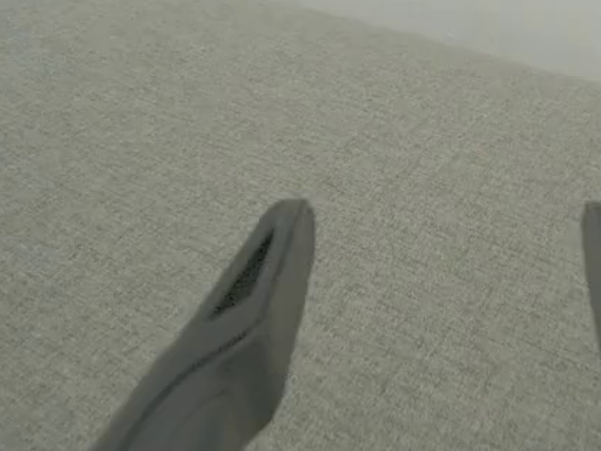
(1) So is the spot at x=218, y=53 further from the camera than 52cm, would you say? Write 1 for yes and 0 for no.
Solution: 0
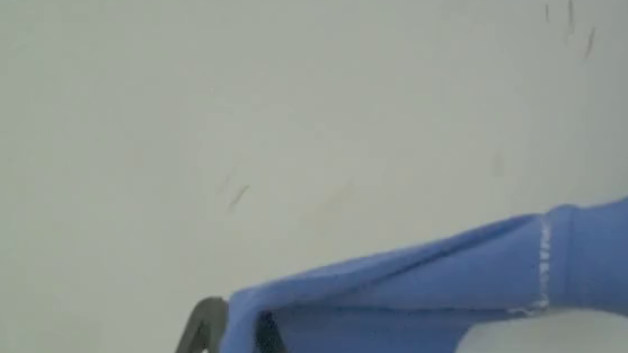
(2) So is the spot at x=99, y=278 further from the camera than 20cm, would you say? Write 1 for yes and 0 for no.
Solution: 1
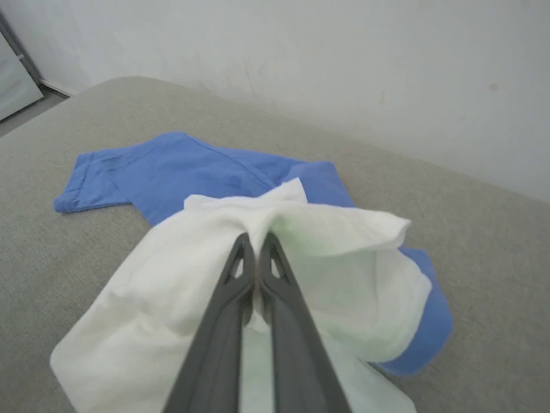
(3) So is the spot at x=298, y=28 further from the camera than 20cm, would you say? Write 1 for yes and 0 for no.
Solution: 1
